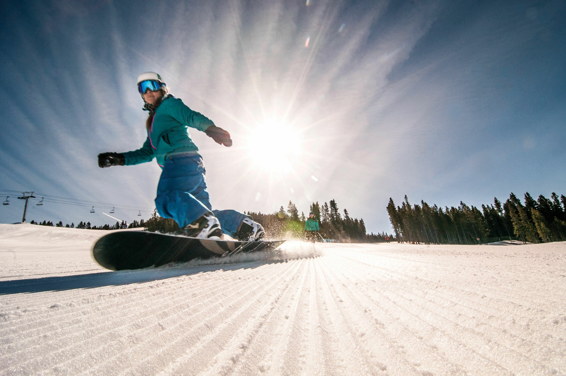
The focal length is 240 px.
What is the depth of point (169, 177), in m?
1.700
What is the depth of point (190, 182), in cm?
171.2
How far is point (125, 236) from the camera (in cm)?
125.4
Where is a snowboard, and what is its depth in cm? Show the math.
Location: (165, 249)
Endpoints: (92, 251), (284, 241)
Size in pixels = √((284 − 92)² + (251 − 241)²) = 192 px
True size ≈ 105.4 cm
Distance = focal length × true size / size in pixels = 240 × 105.4 / 192 = 131.8 cm
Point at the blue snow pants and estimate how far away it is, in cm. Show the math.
Location: (190, 193)
Endpoints: (163, 168), (234, 235)
Size in pixels = √((234 − 163)² + (235 − 168)²) = 98 px
True size ≈ 71.0 cm
Distance = focal length × true size / size in pixels = 240 × 71.0 / 98 = 173.9 cm
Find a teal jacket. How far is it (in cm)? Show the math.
Location: (169, 133)
Endpoints: (125, 163), (195, 111)
Size in pixels = √((195 − 125)² + (163 − 111)²) = 87 px
True size ≈ 64.2 cm
Distance = focal length × true size / size in pixels = 240 × 64.2 / 87 = 177.1 cm
